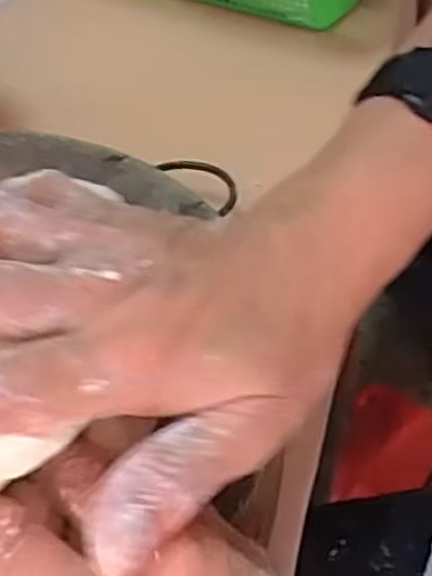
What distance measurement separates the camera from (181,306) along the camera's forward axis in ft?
0.695

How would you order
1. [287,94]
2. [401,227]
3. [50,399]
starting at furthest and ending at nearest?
1. [287,94]
2. [401,227]
3. [50,399]

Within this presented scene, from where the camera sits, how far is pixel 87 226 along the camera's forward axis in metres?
0.228

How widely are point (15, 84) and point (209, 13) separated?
176 mm

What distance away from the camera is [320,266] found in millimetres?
232

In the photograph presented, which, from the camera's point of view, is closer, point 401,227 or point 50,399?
point 50,399

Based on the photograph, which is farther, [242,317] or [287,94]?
[287,94]

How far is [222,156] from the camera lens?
0.660m

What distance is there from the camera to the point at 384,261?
0.243 metres

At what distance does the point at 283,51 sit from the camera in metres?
0.599

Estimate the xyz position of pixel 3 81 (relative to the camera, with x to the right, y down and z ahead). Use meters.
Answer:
(-0.176, -0.171, 0.611)

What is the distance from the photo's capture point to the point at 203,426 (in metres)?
0.207

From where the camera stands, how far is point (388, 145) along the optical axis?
243mm

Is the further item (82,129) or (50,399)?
(82,129)

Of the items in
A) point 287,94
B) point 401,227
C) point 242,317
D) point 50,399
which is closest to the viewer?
point 50,399

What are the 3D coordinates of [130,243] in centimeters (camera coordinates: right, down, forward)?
(-2.5, -1.4, 22.6)

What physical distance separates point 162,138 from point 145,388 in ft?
1.568

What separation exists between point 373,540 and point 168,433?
31.6 centimetres

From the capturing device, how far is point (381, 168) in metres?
0.242

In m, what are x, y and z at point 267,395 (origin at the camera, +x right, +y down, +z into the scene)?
(0.014, 0.028, 0.211)

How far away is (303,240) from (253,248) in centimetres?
1.6

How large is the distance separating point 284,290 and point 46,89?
0.461 meters

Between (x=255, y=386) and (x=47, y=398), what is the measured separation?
0.055 m
